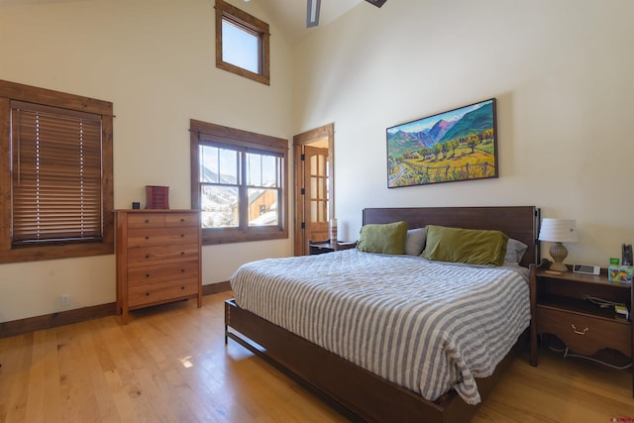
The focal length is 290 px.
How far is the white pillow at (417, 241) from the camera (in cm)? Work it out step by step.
Edges: (415, 228), (415, 256)
Actual size: about 28.7 cm
Apparent size = 256 - 228 = 28 px
Depth = focal length * actual size / apparent size = 290 * 28.7 / 28 = 297.2 cm
